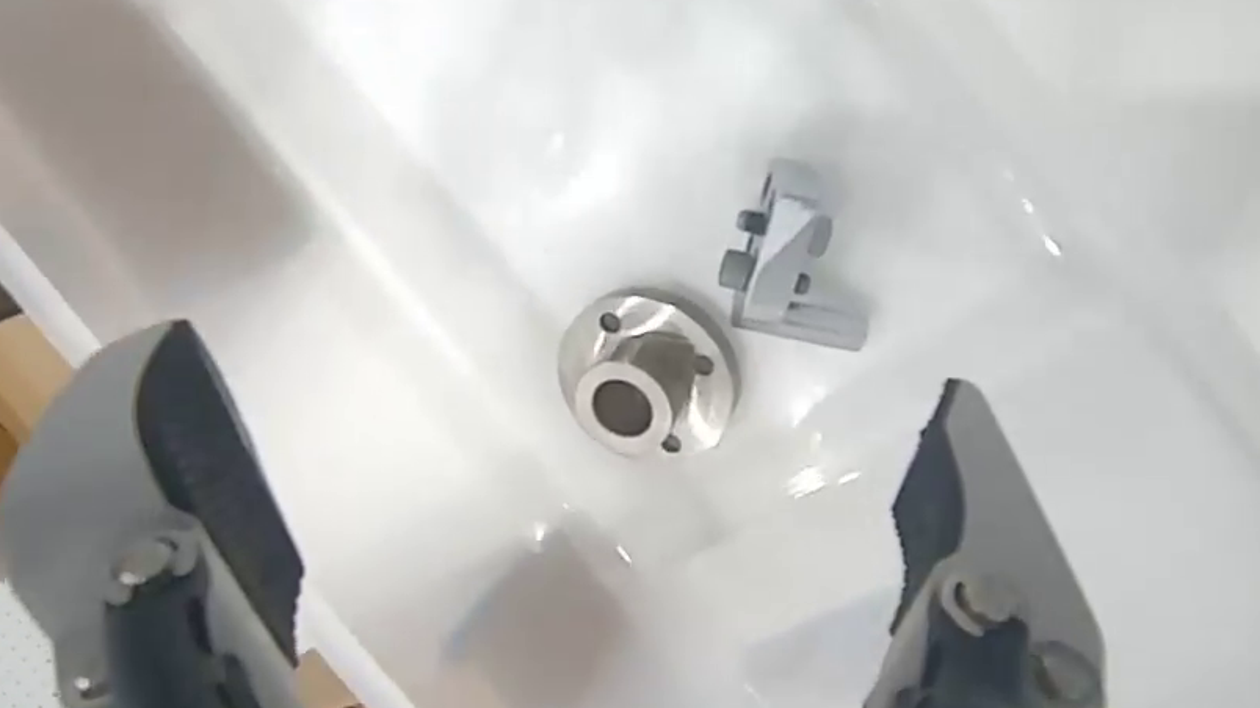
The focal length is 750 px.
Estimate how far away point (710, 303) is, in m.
0.21
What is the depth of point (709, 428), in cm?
21.8
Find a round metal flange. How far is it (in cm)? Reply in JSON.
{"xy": [646, 370], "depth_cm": 20.9}
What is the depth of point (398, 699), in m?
0.20
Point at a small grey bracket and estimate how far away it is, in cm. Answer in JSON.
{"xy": [796, 257], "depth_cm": 18.2}
